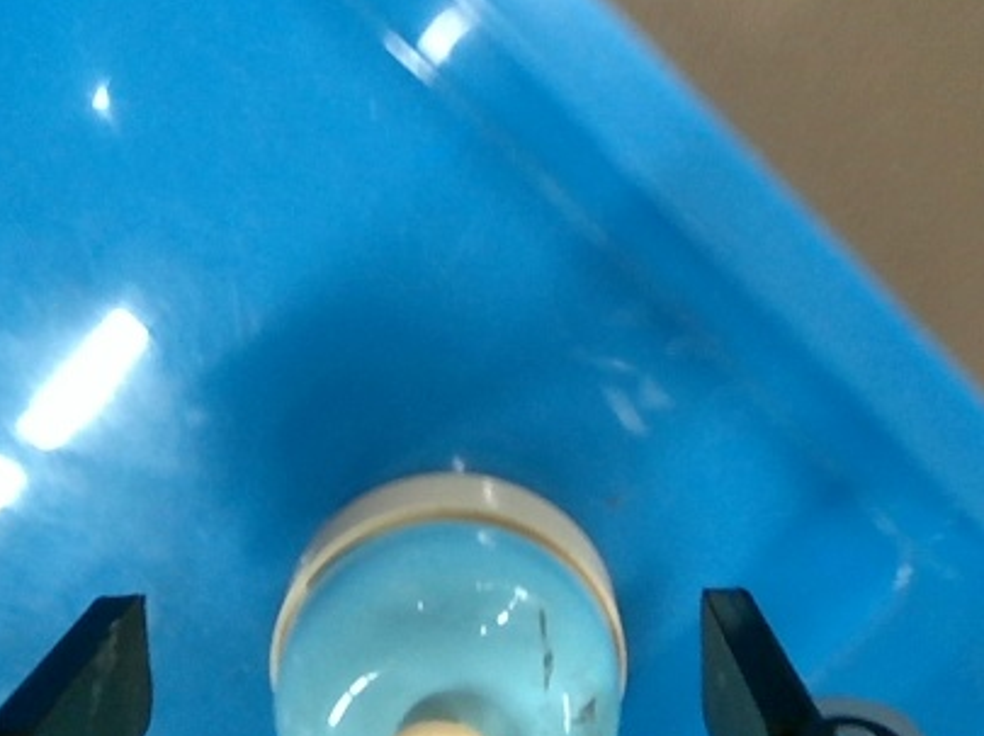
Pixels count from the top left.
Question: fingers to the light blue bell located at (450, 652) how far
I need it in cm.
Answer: ~1.9 centimetres.

